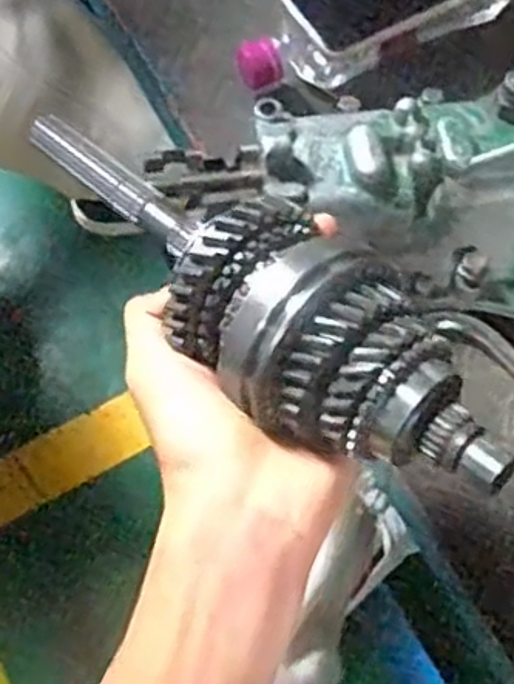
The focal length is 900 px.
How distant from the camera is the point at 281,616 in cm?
34.2

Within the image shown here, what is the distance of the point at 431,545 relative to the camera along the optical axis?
0.523 meters

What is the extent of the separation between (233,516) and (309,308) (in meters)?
0.081

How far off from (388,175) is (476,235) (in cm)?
6.4

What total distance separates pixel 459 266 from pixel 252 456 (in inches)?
8.32

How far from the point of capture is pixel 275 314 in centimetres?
32.7

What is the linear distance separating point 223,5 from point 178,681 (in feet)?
1.548

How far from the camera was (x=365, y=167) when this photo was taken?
1.545 feet

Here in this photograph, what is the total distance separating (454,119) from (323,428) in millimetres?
231

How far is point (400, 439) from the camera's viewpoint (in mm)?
320

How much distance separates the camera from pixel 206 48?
2.006 feet

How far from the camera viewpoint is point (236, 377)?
0.339 meters

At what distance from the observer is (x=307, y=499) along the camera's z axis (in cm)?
34.1

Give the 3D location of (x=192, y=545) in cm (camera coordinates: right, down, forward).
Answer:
(-2.4, 7.5, 33.9)

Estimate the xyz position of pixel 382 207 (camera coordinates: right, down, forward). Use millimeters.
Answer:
(68, -73, 478)

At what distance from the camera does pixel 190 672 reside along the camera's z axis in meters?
0.338

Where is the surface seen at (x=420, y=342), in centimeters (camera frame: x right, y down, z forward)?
(6.0, 0.0, 32.3)
